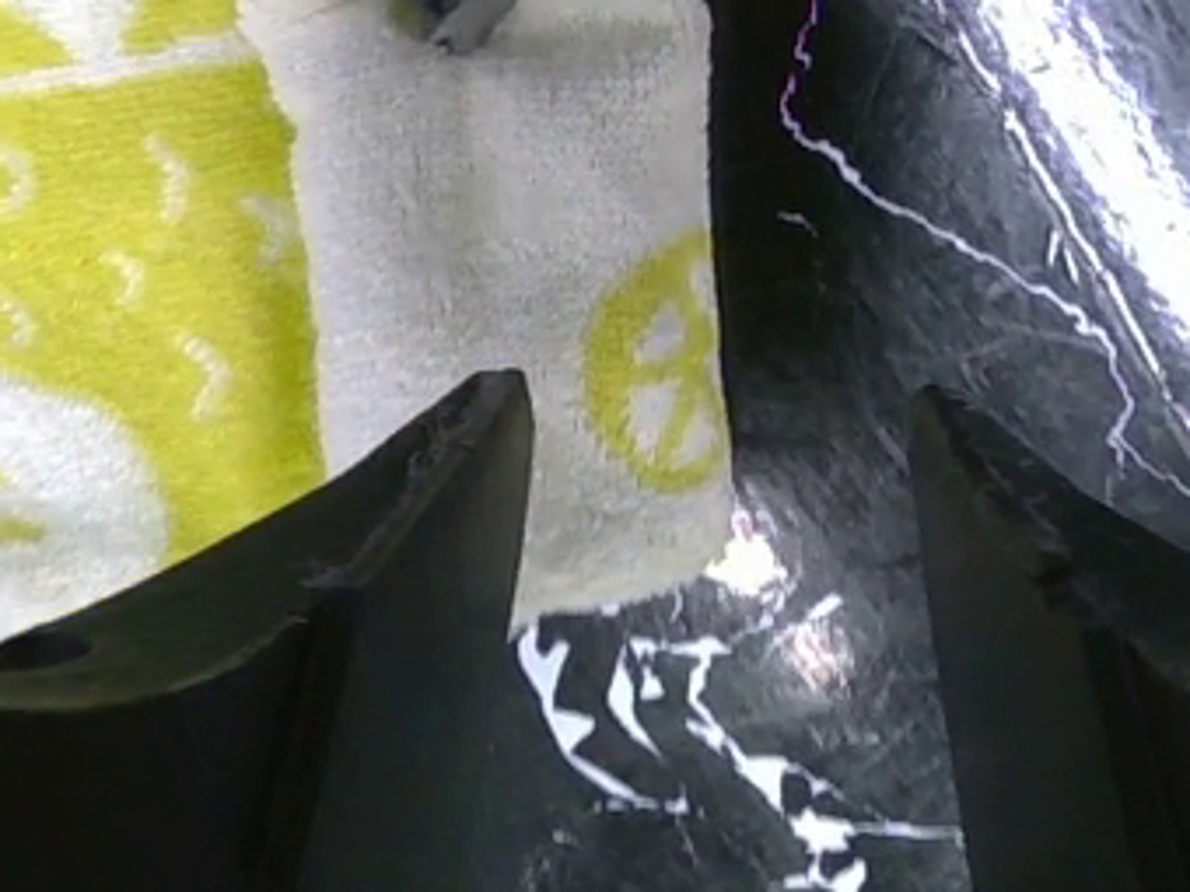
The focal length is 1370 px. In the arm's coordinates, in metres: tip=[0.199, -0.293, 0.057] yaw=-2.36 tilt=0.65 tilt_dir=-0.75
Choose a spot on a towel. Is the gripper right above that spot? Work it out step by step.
Towel: pixel (75, 211)
Spot straight below the gripper: (730, 329)
Error right in the image ~ -0.088 m
Error up in the image ~ 0.016 m
Image right, in the arm's axes = (cos(yaw), sin(yaw)) = (cos(-2.36), sin(-2.36)) = (-0.710, -0.704)
Image up, in the arm's axes = (-sin(yaw), cos(yaw)) = (0.704, -0.710)
Move = error right * image right + error up * image up = -0.088 * (-0.710, -0.704) + 0.016 * (0.704, -0.710) = (0.074, 0.051) m
Goal = tip + move = (0.199, -0.293) + (0.074, 0.051) = (0.273, -0.242) m
Length of the move = sqrt(0.074**2 + 0.051**2) = 0.090 m
Lined up (within 0.02 m)? 0.090 >= 0.02, so no
